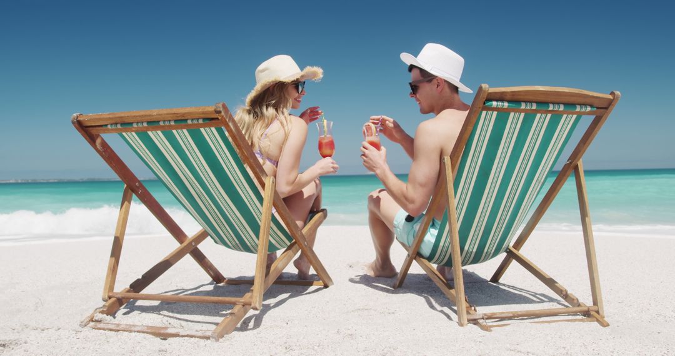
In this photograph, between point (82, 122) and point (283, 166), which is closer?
point (82, 122)

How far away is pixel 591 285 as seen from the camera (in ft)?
7.81

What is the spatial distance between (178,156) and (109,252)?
3.24 meters

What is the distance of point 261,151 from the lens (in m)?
2.75

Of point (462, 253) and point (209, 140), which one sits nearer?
point (209, 140)

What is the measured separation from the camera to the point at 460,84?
2.61 meters

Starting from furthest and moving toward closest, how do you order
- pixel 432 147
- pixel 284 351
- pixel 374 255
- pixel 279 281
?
pixel 374 255
pixel 279 281
pixel 432 147
pixel 284 351

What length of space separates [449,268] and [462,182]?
1359mm

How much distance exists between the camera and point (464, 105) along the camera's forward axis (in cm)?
271

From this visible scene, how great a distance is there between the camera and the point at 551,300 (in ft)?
9.23

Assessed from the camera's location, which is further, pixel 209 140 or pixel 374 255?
pixel 374 255

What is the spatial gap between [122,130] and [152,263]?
99.4 inches

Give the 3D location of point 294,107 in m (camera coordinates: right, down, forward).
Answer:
(-0.29, -0.48, 3.05)

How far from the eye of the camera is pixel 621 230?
643 centimetres

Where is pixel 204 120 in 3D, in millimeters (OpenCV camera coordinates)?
(-590, -253, 1987)

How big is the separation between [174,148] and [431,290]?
1.93 meters

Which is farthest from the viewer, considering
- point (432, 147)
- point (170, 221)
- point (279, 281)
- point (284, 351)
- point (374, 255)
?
point (374, 255)

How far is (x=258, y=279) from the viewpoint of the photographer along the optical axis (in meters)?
2.14

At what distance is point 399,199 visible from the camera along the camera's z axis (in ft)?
8.32

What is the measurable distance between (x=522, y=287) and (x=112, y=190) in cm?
2426

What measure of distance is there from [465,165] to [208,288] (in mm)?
2129

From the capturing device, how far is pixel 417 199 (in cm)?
245

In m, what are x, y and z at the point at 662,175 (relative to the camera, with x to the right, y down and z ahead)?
(23.29, -0.20, 32.19)
